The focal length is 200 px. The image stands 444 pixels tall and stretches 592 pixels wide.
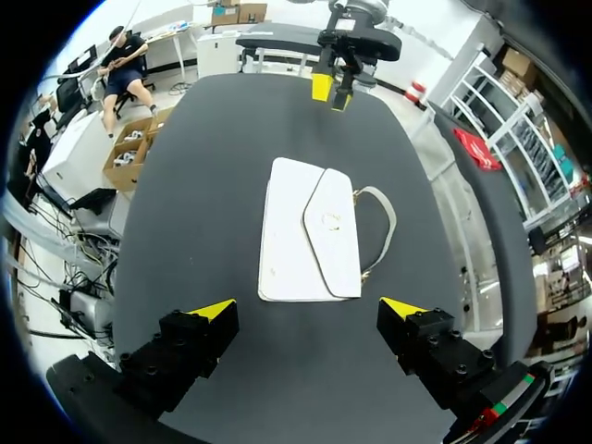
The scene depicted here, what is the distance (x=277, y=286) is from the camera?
21.1 cm

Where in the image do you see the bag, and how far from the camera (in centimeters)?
(311,231), 24.3 centimeters

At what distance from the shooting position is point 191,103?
0.379m

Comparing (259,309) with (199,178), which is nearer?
(259,309)

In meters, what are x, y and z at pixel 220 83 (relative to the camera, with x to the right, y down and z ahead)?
(-0.266, -0.452, 0.437)

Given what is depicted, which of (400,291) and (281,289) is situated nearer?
(281,289)

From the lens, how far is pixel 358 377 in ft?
0.773

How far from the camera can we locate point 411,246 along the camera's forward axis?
0.353m

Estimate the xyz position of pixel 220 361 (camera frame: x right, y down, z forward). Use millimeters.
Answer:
(-118, 180, 205)

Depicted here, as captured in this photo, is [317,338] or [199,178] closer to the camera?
[317,338]

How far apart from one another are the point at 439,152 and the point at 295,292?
9.310ft

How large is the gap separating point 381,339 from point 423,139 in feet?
8.767

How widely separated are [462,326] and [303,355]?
0.385 m

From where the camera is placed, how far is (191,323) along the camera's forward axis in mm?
66

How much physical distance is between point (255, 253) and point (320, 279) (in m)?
0.107

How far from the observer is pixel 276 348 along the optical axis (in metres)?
0.232

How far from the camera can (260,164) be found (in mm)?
343

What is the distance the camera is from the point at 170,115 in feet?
1.146
